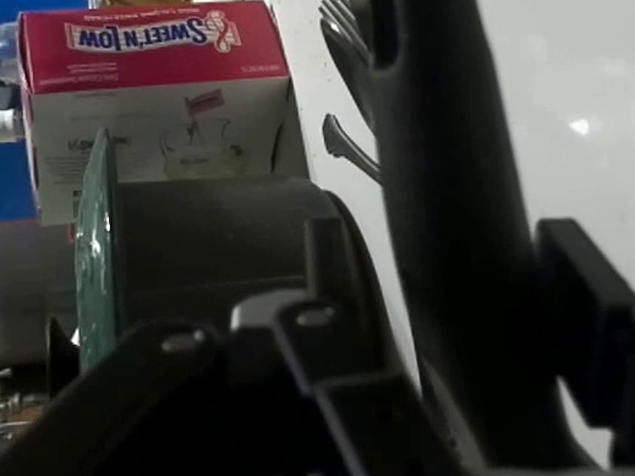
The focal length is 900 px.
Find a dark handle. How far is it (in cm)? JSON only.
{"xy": [445, 149], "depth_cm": 13.6}
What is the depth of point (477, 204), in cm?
13.8
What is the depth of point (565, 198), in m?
0.248
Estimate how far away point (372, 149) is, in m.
0.387
